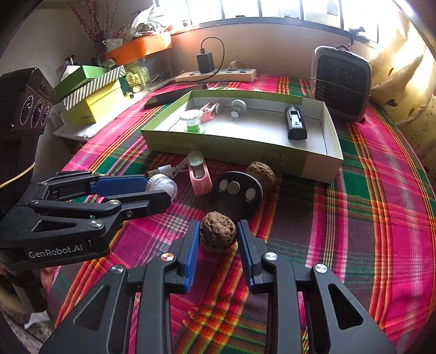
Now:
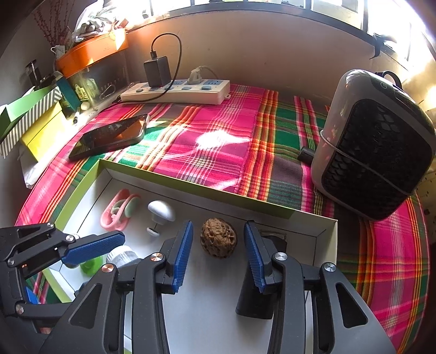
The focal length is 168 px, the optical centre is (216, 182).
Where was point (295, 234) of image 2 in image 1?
[308, 118]
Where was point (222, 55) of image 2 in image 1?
[248, 54]
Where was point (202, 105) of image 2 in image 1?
[241, 82]
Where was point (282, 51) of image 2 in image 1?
[289, 50]
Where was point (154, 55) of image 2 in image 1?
[203, 51]
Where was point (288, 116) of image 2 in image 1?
[296, 86]
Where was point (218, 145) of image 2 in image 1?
hidden
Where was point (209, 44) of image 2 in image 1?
[238, 47]
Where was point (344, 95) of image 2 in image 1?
[314, 56]
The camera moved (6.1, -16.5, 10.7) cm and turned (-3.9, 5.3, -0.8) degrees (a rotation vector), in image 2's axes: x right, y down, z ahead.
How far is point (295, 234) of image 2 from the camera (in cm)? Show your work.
In image 1: (308, 118)
Lens distortion: too large to triangulate
Estimated depth: about 13.1 cm
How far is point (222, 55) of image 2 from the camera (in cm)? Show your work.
In image 1: (248, 54)
Lens distortion: too large to triangulate
Estimated depth: about 32.9 cm
